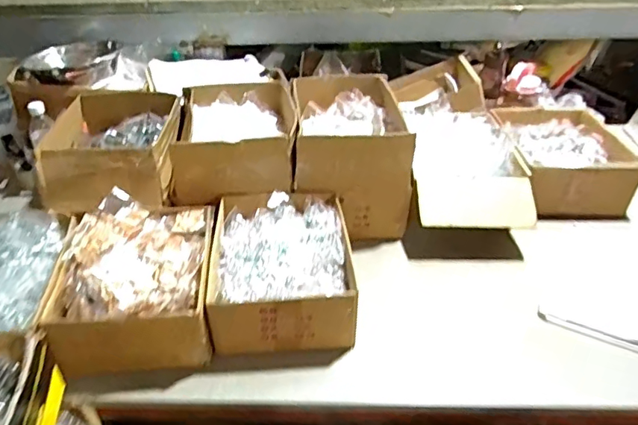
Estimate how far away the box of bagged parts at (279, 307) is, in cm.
94.3
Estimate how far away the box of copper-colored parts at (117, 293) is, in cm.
89.3
